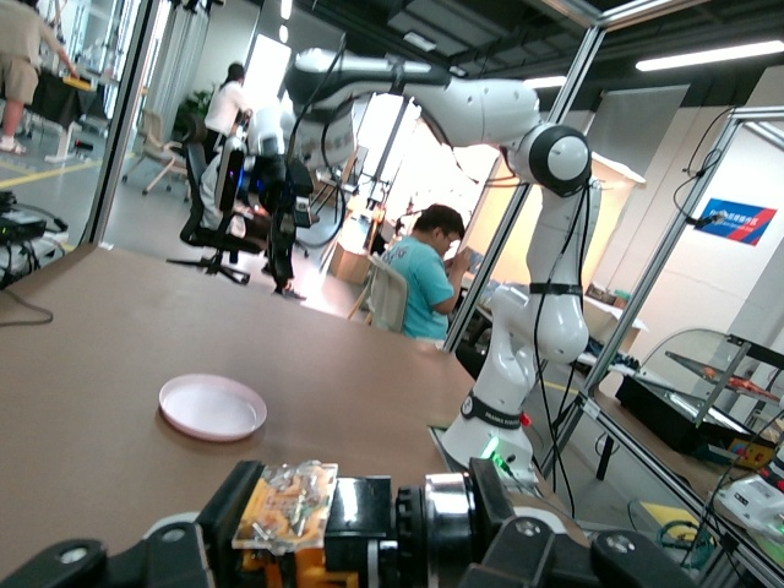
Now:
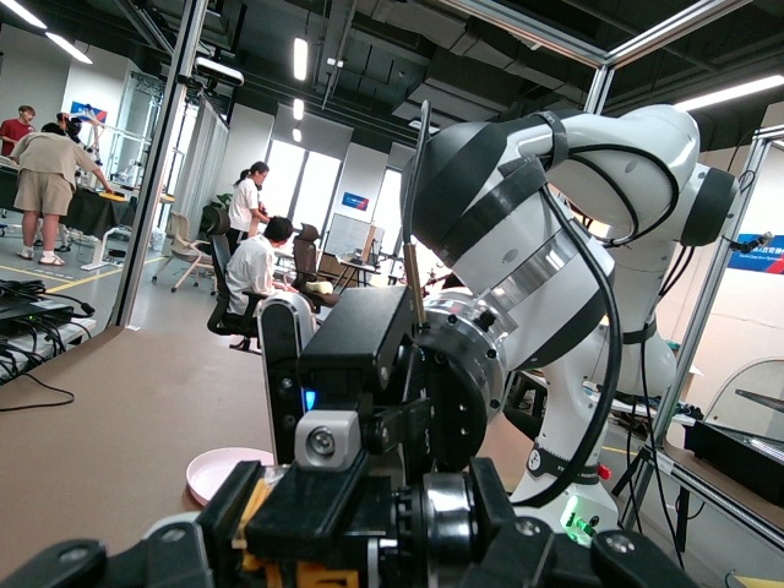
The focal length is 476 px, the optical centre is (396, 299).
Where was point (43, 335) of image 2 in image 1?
[18, 249]
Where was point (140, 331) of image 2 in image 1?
[113, 250]
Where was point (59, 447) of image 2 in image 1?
[42, 365]
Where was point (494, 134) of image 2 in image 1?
moved
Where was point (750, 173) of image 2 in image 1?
[717, 151]
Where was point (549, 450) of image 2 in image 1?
[480, 398]
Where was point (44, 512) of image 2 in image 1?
[34, 424]
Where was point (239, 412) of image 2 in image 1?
[208, 339]
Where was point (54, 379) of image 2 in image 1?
[32, 296]
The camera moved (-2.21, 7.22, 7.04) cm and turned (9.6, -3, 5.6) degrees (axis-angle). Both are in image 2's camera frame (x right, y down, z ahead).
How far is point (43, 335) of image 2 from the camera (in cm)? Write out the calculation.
Match in image 1: (18, 249)
Lens distortion: small
Without the rotation = (18, 249) rotated by (-9.6, 3, -5.6) degrees = (57, 364)
Shift in y = 364 - 335 = 29 px
Pixels from centre = 364 - 299 = 65 px
Depth = (focal length × move down - pixels from centre × move ahead) / shift = (476 × 7.22 - 65 × 7.04) / 29 = (3436.72 - 457.6) / 29 = 2979.12 / 29 = 102.7 cm
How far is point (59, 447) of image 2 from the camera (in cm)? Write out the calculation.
Match in image 1: (42, 365)
Lens distortion: small
Without the rotation = (42, 365) rotated by (-9.6, 3, -5.6) degrees = (77, 479)
Shift in y = 479 - 447 = 32 px
Pixels from centre = 479 - 299 = 180 px
Depth = (focal length × move down - pixels from centre × move ahead) / shift = (476 × 7.22 - 180 × 7.04) / 32 = (3436.72 - 1267.2) / 32 = 2169.52 / 32 = 67.8 cm
